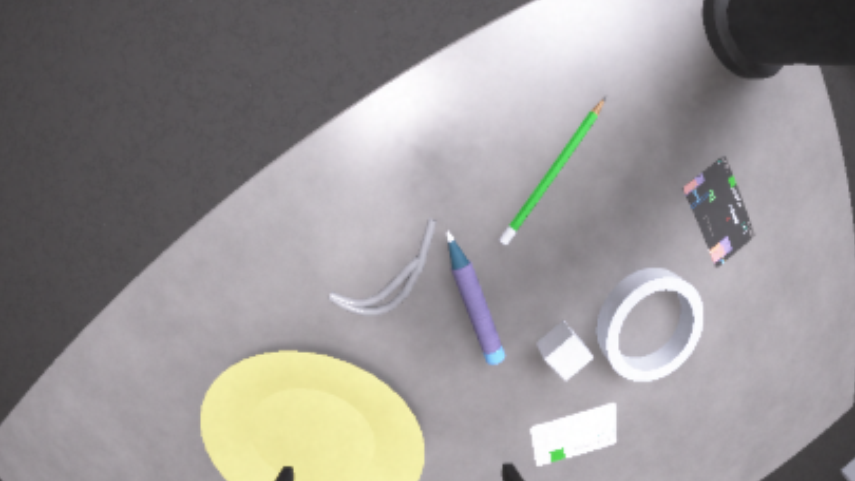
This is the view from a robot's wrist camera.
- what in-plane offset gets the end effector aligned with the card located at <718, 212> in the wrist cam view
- Right by 27.7 cm, up by 5.2 cm.
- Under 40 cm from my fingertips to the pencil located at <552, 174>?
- Yep.
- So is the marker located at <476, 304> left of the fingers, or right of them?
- Right.
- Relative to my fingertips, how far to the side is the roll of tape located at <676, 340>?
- Right by 25.3 cm.
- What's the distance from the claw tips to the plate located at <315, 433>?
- 29.7 cm.
